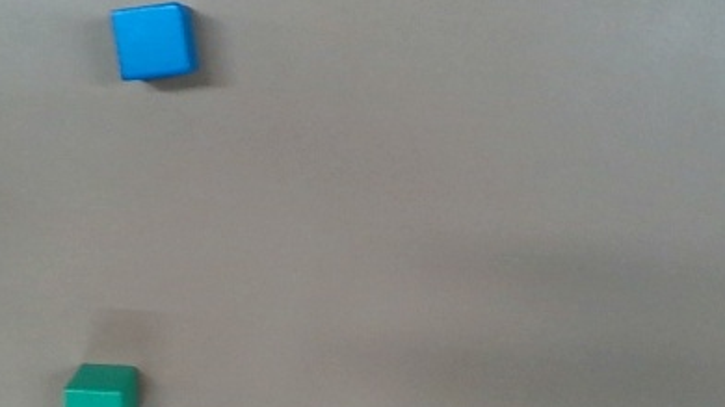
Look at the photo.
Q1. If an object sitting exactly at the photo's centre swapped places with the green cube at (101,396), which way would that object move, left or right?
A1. Left.

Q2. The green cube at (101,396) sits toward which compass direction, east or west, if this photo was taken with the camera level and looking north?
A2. West.

